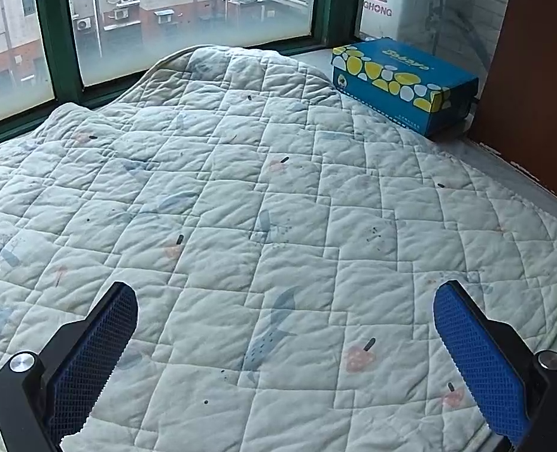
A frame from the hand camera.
<question>What depth does the camera see the spot at (290,347) at?
A: 153 mm
B: 302 mm</question>
<answer>B</answer>
<question>How much distance lies between the spot at (537,110) and the spot at (213,268), point to point?
A: 332 mm
B: 493 mm</question>
<answer>B</answer>
<question>Camera-to-spot at (537,110) range?
A: 284 mm
B: 630 mm
C: 423 mm
D: 190 mm</question>
<answer>C</answer>
<question>When you look at this picture and think about how far things are from the camera, which would you say is nearer, the spot at (24,121) or the spot at (113,215)?
A: the spot at (113,215)
B: the spot at (24,121)</question>
<answer>A</answer>
<question>Please determine whether the spot at (213,268) is closer to the camera than the spot at (410,103).
A: Yes
B: No</question>
<answer>A</answer>
<question>Depth of the spot at (465,102) from the viewer?
A: 546 mm
B: 1077 mm</question>
<answer>A</answer>
<question>What is the distance between the spot at (410,103) and the spot at (113,215), measured point to point?
A: 445 mm
B: 674 mm</question>
<answer>A</answer>
<question>Checking: how far is the spot at (24,121) from the spot at (290,347)?
A: 307 mm
B: 591 mm</question>
<answer>B</answer>
